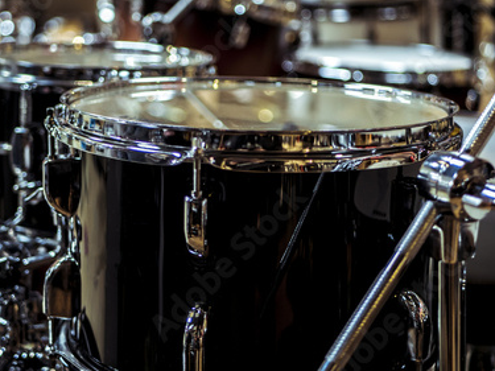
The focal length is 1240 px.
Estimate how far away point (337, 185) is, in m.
1.08
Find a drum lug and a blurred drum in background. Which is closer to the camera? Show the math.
Drum lug: at (196, 209), depth ≈ 108.0 cm
Blurred drum in background: at (41, 90), depth ≈ 141.6 cm
Depths: 108.0 < 141.6
Answer: drum lug
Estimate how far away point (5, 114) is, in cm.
147.0
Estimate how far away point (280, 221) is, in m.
1.08
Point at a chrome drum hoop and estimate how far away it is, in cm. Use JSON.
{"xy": [254, 140], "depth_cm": 107.5}
